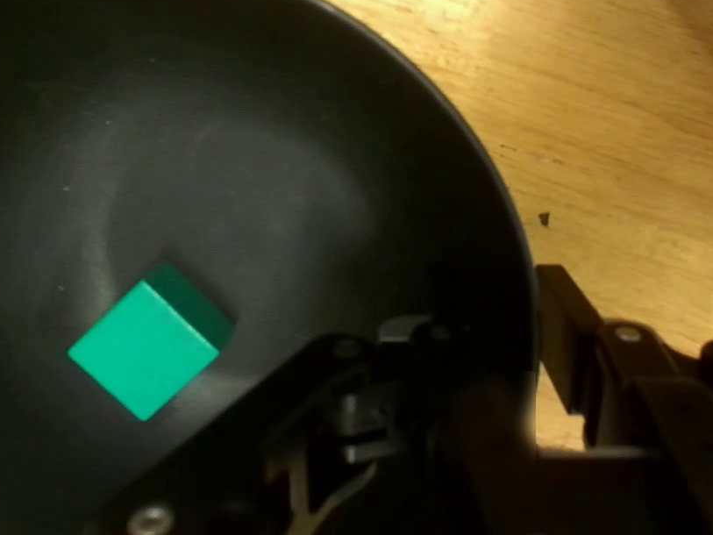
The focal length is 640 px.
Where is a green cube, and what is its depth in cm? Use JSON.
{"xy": [158, 336], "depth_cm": 18.5}
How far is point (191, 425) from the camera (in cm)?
20.3
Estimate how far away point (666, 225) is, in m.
0.20
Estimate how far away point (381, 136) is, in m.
0.17
